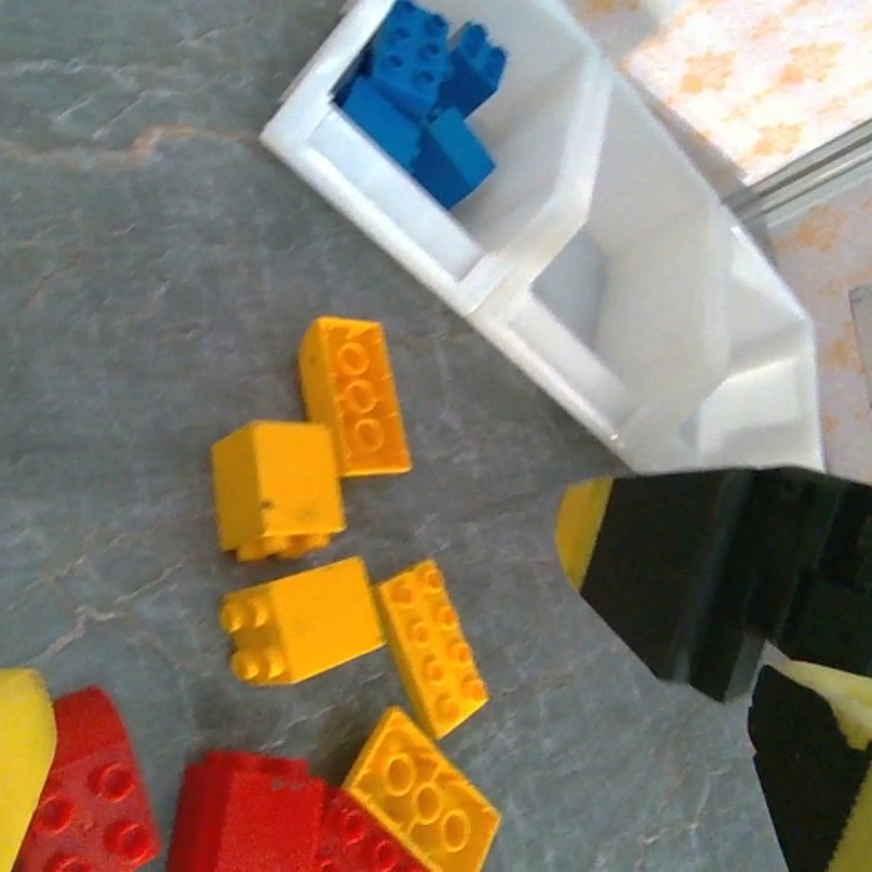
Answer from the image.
| Tool tip up/down in camera frame to the blue lego at <455, 162> | up |
| the blue lego at <455, 162> lateral side relative to the gripper | right |
| claw tip to the yellow brick at <429, 649> distance (centimetres) | 19.8 |
| forward distance from the gripper tips along the gripper's axis to the blue lego at <455, 162> (centimetres) | 30.7 |
